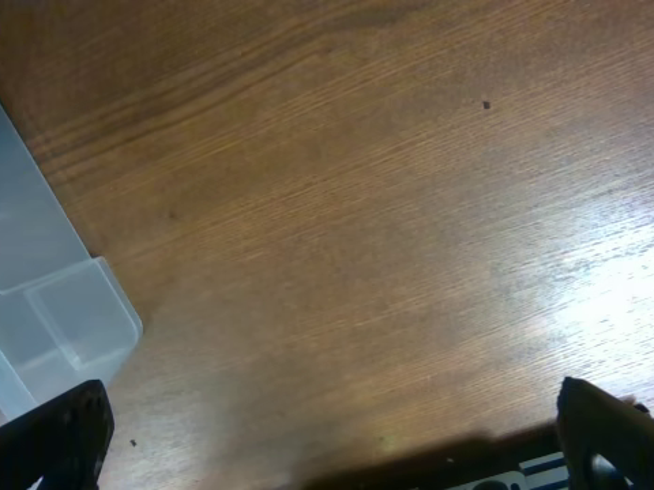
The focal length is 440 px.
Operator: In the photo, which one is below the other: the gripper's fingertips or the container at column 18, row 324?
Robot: The gripper's fingertips.
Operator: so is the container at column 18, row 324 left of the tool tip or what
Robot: Yep.
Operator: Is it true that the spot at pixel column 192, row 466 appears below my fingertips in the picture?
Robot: Yep.
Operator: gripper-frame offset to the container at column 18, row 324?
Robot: 20.6 cm to the left; 10.0 cm down; 17.2 cm forward.
